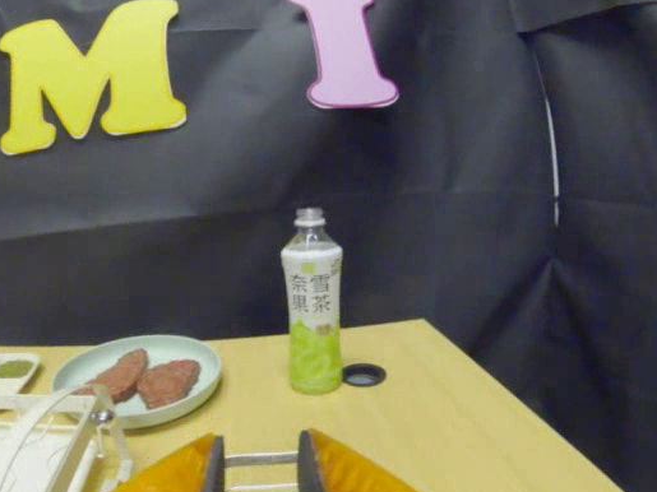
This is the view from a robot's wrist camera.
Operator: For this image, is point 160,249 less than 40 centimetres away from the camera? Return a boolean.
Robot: false
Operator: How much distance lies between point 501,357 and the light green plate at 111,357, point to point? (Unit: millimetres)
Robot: 702 millimetres
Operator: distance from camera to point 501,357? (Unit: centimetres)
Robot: 74.8 centimetres
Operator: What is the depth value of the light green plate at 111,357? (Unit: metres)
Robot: 0.461 metres
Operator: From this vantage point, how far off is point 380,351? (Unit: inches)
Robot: 19.5 inches
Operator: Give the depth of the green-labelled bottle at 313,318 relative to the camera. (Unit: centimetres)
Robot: 37.8 centimetres
